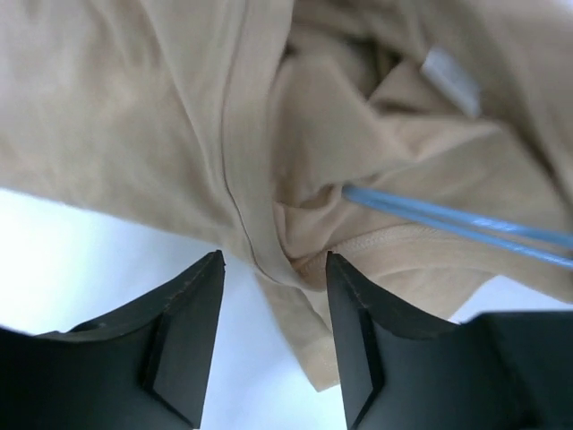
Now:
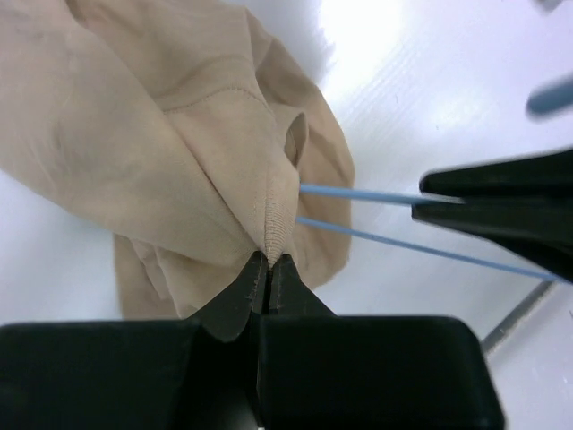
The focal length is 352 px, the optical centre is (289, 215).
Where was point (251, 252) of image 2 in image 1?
moved
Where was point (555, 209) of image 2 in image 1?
moved
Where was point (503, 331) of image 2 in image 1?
out of view
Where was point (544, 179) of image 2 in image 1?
moved
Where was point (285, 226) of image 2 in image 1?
moved
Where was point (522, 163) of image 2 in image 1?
moved
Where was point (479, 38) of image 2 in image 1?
out of view
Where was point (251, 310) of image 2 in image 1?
on the gripper
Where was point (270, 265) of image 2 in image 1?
on the gripper
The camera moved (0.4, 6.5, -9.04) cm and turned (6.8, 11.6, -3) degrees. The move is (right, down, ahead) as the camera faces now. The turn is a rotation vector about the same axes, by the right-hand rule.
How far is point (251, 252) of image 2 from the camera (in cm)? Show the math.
Same point in image 1: it moved, so can't triangulate
Estimated depth ≈ 15.0 cm
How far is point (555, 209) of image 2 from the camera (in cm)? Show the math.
Same point in image 1: it moved, so can't triangulate
Estimated depth ≈ 9.3 cm
